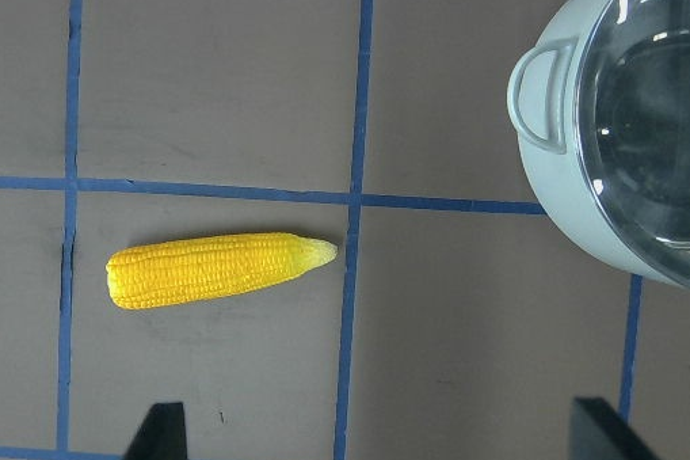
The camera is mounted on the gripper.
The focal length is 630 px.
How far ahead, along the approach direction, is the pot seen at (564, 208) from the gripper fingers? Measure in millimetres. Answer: 269 mm.
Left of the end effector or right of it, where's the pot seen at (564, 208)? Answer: Right.
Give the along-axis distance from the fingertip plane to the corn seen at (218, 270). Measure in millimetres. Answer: 324 mm.
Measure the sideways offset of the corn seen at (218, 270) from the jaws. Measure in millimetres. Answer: Left 94 mm.
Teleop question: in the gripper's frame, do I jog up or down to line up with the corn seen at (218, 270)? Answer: Down.
